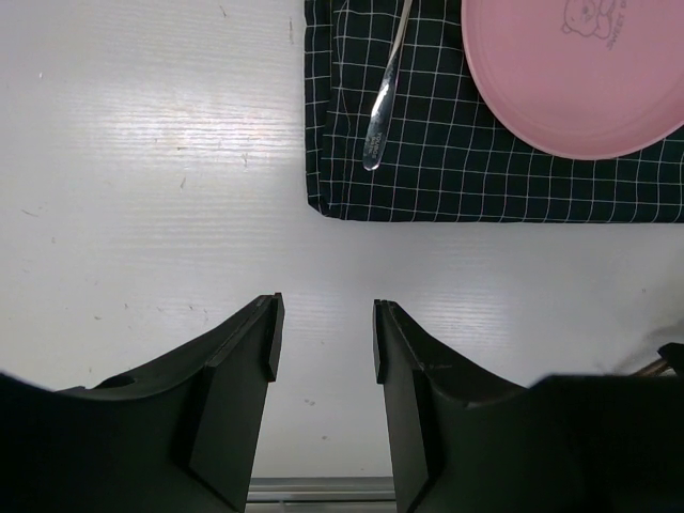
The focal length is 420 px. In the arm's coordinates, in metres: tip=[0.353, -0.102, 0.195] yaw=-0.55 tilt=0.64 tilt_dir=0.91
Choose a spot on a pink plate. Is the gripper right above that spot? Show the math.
Pink plate: at (580, 77)
Where the gripper would land: (315, 224)
Offset right in the image ≈ 0.191 m
Offset up in the image ≈ 0.109 m
Image right, in the arm's axes = (cos(yaw), sin(yaw)) = (cos(-0.55), sin(-0.55)) = (0.853, -0.523)
Image up, in the arm's axes = (-sin(yaw), cos(yaw)) = (0.523, 0.853)
Move = offset right * image right + offset up * image up = 0.191 * (0.853, -0.523) + 0.109 * (0.523, 0.853) = (0.220, -0.007) m
Goal = tip + move = (0.353, -0.102) + (0.220, -0.007) = (0.573, -0.109) m
Distance to move = sqrt(0.220^2 + (-0.007)^2) = 0.220 m
Lined up (within 0.02 m)? 0.220 >= 0.02, so no
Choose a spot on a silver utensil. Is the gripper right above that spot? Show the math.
Silver utensil: at (381, 114)
Where the gripper would land: (315, 224)
Offset right in the image ≈ 0.047 m
Offset up in the image ≈ 0.080 m
Image right, in the arm's axes = (cos(yaw), sin(yaw)) = (cos(-0.55), sin(-0.55)) = (0.853, -0.523)
Image up, in the arm's axes = (-sin(yaw), cos(yaw)) = (0.523, 0.853)
Move = offset right * image right + offset up * image up = 0.047 * (0.853, -0.523) + 0.080 * (0.523, 0.853) = (0.082, 0.044) m
Goal = tip + move = (0.353, -0.102) + (0.082, 0.044) = (0.435, -0.058) m
Distance to move = sqrt(0.082^2 + 0.044^2) = 0.093 m
Lined up (within 0.02 m)? 0.093 >= 0.02, so no
